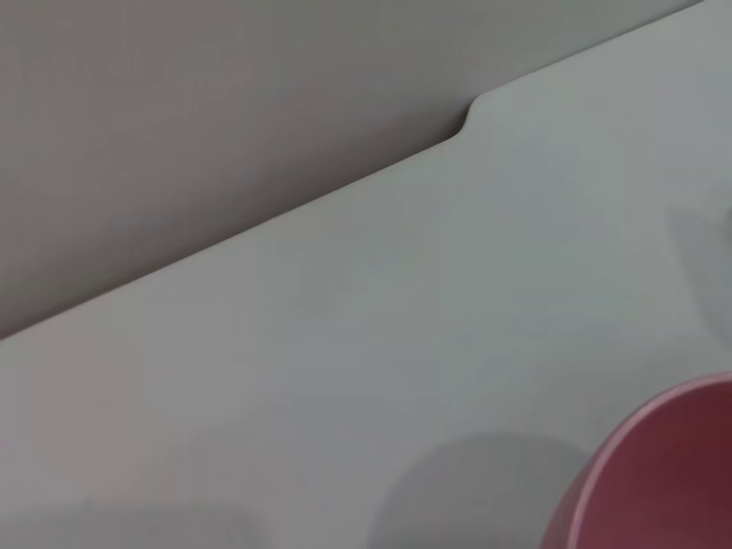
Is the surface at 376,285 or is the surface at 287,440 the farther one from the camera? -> surface at 376,285
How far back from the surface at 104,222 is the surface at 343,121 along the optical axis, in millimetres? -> 73
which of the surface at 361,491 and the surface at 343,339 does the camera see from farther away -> surface at 343,339
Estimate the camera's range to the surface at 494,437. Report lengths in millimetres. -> 312
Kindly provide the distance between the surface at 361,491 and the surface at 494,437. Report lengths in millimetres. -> 67
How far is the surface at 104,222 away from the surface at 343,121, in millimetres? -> 147
